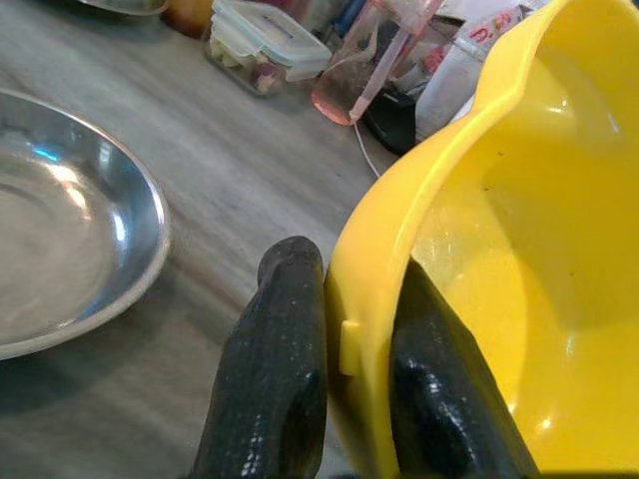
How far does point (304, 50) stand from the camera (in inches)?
16.75

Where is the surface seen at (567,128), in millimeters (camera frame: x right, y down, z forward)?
(82, -34, 132)

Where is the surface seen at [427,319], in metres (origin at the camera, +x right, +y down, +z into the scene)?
(0.017, 0.013, 0.061)

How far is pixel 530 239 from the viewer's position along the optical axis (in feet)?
0.47

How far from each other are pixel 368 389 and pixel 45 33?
14.58 inches

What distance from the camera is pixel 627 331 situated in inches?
5.52

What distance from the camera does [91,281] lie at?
0.608 ft

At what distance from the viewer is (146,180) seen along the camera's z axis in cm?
21.4

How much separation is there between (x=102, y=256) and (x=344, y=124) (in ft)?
1.19

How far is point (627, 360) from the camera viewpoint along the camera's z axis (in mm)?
139

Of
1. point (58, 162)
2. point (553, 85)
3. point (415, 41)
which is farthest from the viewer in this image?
point (415, 41)

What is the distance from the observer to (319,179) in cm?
38.1

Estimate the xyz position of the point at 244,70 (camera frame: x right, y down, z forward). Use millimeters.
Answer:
(-79, -174, 432)

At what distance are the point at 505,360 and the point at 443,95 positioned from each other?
0.47 meters

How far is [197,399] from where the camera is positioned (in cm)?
18.5

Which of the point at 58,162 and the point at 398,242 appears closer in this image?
the point at 398,242

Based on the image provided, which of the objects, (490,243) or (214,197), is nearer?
(490,243)

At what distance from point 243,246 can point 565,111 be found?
19.4 centimetres

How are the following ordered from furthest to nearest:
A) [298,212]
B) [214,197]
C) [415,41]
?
[415,41] > [298,212] > [214,197]

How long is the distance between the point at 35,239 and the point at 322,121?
13.45 inches

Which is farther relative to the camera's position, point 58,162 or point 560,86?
point 58,162

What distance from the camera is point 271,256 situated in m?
0.08

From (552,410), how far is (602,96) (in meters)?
0.11
